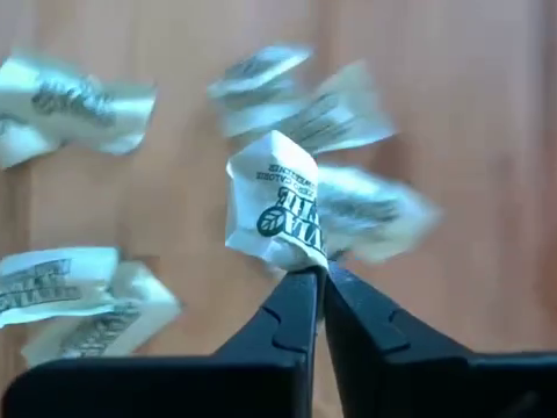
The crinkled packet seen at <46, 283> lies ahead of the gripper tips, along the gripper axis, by 3 centimeters.
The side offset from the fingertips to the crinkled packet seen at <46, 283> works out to 10 centimeters left.
